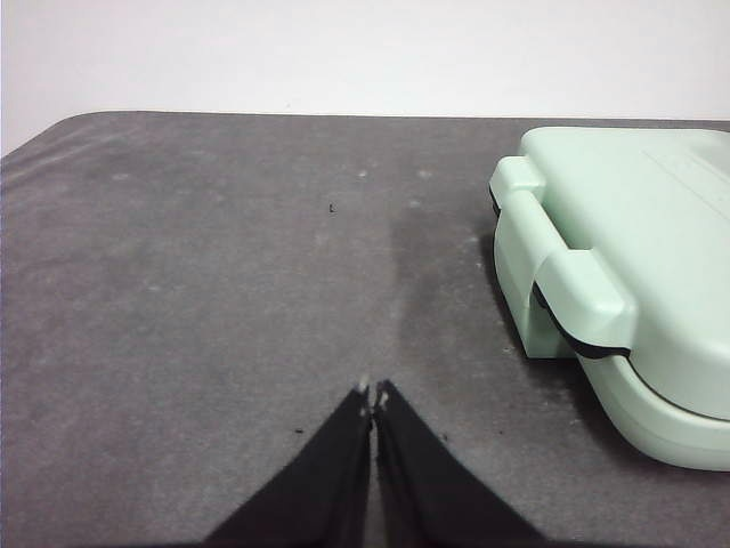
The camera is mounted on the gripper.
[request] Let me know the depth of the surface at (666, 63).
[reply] Roughly 26 inches from the viewpoint.
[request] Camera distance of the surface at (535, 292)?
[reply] Roughly 10 inches from the viewpoint.
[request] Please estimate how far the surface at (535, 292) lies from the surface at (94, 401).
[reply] It comes to 9 inches.
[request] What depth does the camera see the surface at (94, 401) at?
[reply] It's about 11 inches away.
